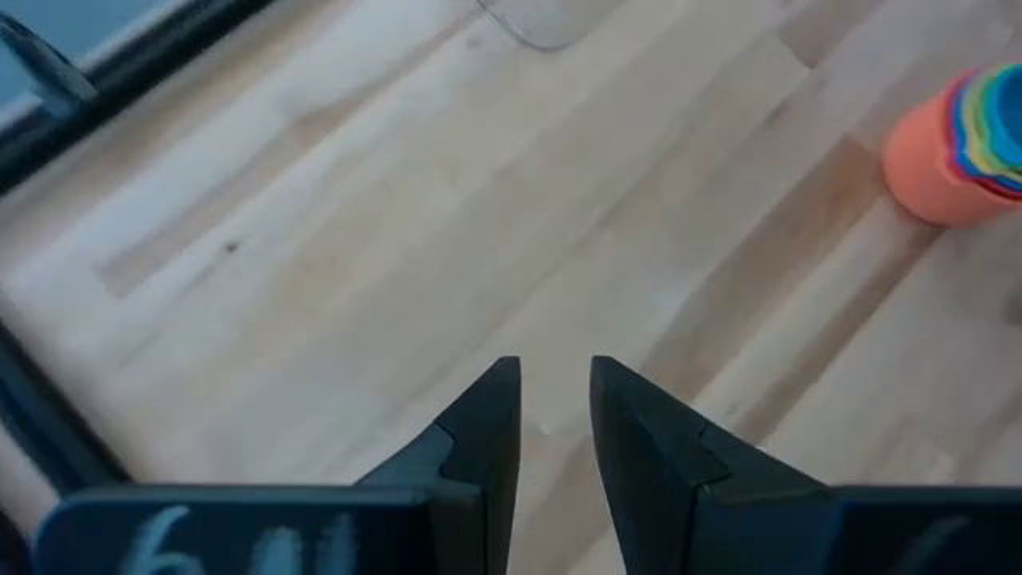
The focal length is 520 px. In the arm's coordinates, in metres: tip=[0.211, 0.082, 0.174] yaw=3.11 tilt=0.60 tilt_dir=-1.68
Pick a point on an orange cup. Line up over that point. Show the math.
Orange cup: at (946, 198)
Where the gripper would land: (516, 409)
Offset right in the picture ≈ 0.247 m
Offset up in the picture ≈ 0.117 m
Picture right, in the arm's axes = (cos(yaw), sin(yaw)) = (cos(3.11), sin(3.11)) = (-1.000, 0.032)
Picture up, in the arm's axes = (-sin(yaw), cos(yaw)) = (-0.032, -1.000)
Move = offset right × picture right + offset up × picture up = 0.247 × (-1.000, 0.032) + 0.117 × (-0.032, -1.000) = (-0.251, -0.109) m
New position = tip + move = (0.211, 0.082) + (-0.251, -0.109) = (-0.040, -0.027) m
Length of the move = √((-0.251)² + (-0.109)²) = 0.274 m
Lined up before the move (within 0.02 m)? 0.274 ≥ 0.02, so no
